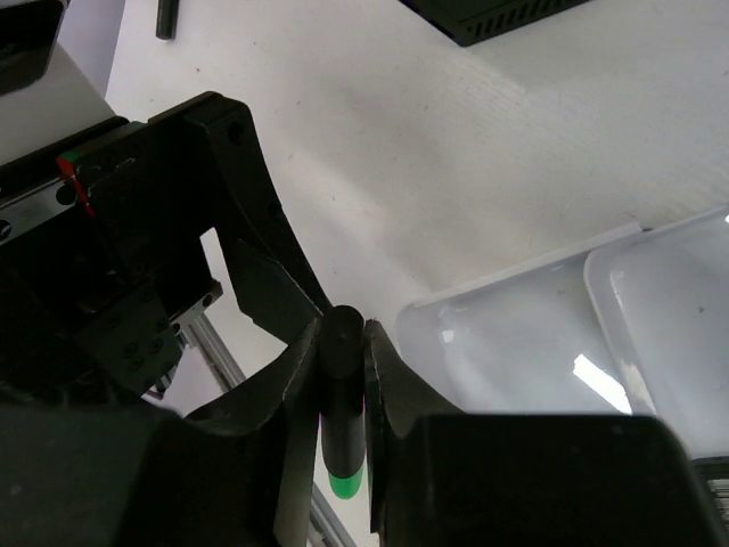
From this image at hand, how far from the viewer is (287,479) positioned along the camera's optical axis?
6.9 cm

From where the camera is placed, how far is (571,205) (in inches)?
9.12

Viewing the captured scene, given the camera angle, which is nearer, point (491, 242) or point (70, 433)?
point (70, 433)

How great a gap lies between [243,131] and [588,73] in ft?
0.586

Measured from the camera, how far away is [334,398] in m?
0.121

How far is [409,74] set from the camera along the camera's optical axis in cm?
29.8

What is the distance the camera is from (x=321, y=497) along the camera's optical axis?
0.364 metres

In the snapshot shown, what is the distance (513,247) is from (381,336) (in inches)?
6.04

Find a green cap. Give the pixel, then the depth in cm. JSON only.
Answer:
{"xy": [345, 487], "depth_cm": 17.5}

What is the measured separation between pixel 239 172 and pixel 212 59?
0.381m

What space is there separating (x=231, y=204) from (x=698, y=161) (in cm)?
20.1

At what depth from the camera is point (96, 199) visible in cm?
13.4

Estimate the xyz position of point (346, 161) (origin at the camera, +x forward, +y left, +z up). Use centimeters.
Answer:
(33.8, 1.4, 9.0)

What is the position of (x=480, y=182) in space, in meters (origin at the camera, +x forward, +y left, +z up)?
(0.266, -0.069, 0.058)

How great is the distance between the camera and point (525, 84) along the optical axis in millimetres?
246

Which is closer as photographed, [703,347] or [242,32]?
[703,347]

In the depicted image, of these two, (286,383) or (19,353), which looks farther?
(19,353)

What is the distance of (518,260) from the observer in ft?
0.821
